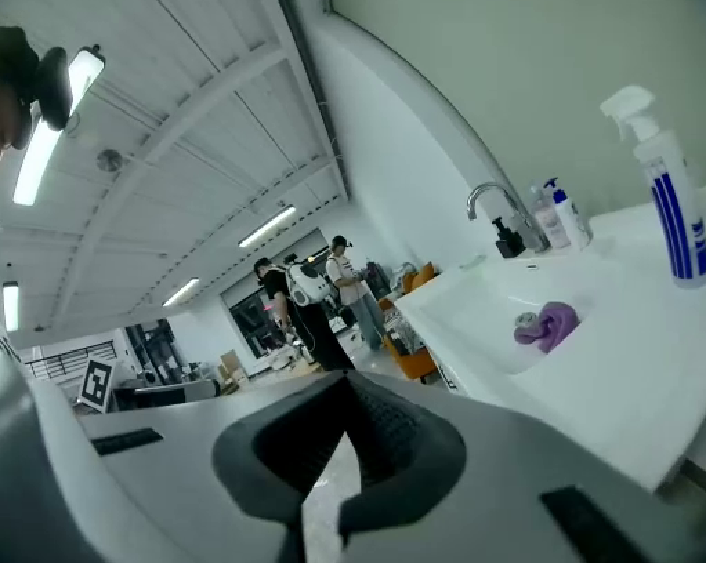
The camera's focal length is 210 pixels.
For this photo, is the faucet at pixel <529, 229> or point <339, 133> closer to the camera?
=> The faucet at pixel <529, 229>.
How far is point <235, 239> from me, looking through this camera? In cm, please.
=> ~371 cm.
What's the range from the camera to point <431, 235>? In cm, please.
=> ~151 cm.
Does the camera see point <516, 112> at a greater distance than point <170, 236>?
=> No.
